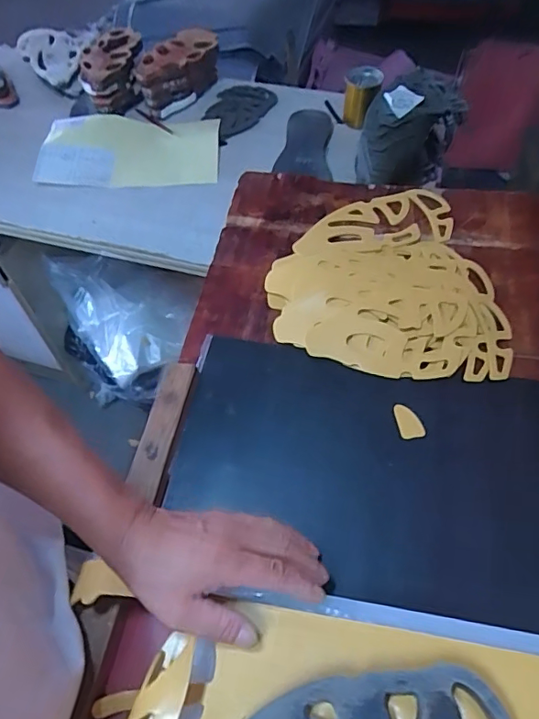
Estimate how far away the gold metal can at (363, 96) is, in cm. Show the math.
Edge pixels: (373, 66), (345, 124)
Real span ~ 12.9 cm
Apparent span = sqrt((373 - 345)**2 + (124 - 66)**2) = 64 px
Focal length ~ 510 px
Depth = focal length * real span / apparent span = 510 * 12.9 / 64 = 102.8 cm
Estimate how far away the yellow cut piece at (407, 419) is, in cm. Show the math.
Edge pixels: (401, 404), (412, 439)
Real span ~ 3.9 cm
Apparent span = sqrt((412 - 401)**2 + (439 - 404)**2) = 37 px
Depth = focal length * real span / apparent span = 510 * 3.9 / 37 = 53.8 cm
